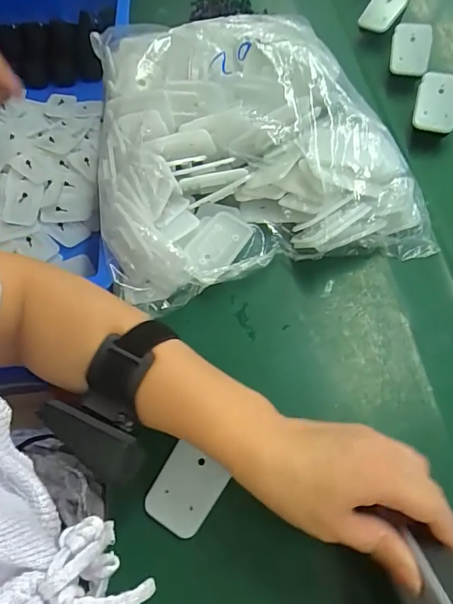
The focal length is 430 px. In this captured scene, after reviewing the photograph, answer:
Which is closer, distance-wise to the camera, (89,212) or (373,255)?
(373,255)

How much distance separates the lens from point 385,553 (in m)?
0.23

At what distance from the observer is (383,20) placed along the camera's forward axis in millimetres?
512

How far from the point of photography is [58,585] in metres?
0.16

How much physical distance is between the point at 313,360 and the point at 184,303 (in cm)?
12.3

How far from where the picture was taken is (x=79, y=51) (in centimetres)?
65.6

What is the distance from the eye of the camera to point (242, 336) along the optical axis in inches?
14.32

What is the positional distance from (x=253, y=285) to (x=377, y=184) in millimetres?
140

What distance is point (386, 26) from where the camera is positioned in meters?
0.51

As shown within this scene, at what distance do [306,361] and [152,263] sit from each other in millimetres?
154

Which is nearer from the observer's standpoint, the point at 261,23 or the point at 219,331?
the point at 219,331

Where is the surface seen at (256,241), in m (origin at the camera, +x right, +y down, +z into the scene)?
(0.027, -0.054, 0.388)

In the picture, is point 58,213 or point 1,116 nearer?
point 58,213

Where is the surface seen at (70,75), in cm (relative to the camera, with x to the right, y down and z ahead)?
(-26.1, -38.1, 72.1)

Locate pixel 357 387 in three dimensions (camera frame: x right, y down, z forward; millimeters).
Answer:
(100, 66, 333)

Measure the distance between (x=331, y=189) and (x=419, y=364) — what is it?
159 mm

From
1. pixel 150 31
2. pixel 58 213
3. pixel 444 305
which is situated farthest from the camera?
pixel 58 213

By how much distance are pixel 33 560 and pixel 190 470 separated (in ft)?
0.51

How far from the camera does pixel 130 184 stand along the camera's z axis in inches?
15.46

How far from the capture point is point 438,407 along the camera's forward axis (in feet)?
1.04

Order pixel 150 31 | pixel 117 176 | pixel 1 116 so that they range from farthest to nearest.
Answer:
1. pixel 1 116
2. pixel 150 31
3. pixel 117 176

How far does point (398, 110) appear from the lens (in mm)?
485

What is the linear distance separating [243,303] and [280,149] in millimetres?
146
